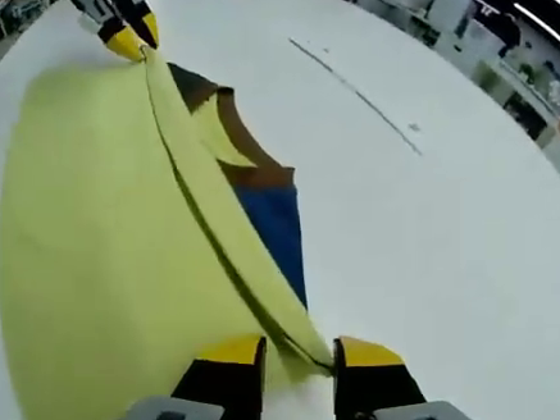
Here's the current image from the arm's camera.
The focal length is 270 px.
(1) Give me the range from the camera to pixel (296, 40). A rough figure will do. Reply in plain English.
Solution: Somewhere near 0.39 metres.
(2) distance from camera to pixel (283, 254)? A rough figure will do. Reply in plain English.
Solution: The camera is 0.16 metres from pixel (283, 254).
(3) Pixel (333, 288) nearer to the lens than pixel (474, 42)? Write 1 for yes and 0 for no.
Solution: 1
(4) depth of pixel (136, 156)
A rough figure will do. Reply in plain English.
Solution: It's 0.18 metres away.
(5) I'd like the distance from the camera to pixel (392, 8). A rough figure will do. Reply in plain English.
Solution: Its depth is about 1.98 metres.
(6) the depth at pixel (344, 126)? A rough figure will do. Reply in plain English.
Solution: About 0.26 metres from the camera.
